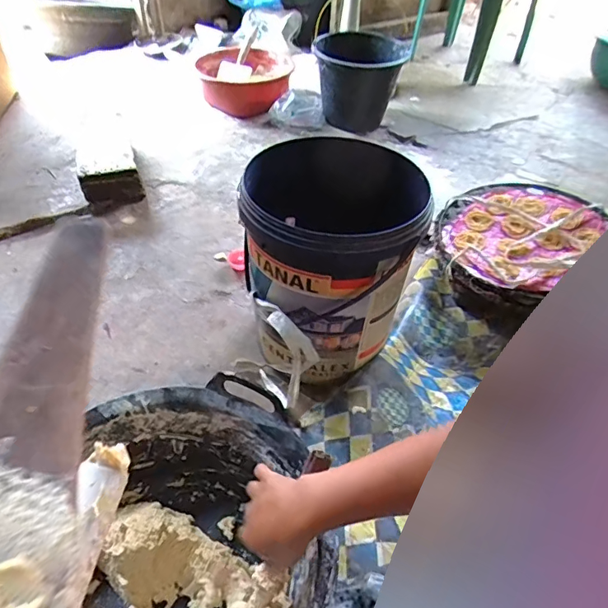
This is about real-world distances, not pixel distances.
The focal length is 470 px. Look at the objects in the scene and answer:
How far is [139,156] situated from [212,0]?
3.990 ft

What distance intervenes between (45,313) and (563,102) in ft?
7.167

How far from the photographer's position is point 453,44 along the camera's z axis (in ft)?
6.796

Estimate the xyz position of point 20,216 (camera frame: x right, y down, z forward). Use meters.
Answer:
(-0.728, -0.225, 1.214)

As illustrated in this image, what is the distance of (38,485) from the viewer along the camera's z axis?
14.5cm

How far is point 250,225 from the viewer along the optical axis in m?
0.710

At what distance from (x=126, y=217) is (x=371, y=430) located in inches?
34.44

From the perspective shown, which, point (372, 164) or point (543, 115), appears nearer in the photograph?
point (372, 164)

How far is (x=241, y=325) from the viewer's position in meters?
1.019

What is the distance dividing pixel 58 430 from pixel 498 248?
1.086m

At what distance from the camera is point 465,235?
1.121 metres

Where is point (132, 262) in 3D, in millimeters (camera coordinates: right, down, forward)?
(-414, -100, 1141)

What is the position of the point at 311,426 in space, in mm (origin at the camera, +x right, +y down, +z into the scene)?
(12, 216, 837)

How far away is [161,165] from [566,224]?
115.4cm

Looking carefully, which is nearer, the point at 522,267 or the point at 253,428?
the point at 253,428

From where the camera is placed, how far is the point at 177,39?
2222 millimetres

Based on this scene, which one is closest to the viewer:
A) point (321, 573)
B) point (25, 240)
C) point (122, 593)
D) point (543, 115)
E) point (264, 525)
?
point (264, 525)

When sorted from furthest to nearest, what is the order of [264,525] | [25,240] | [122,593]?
[25,240] → [122,593] → [264,525]

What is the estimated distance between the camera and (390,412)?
862mm

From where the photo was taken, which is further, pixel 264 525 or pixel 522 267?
pixel 522 267

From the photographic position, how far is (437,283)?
111.0cm

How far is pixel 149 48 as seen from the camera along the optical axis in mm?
2192

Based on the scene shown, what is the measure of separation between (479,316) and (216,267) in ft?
2.050
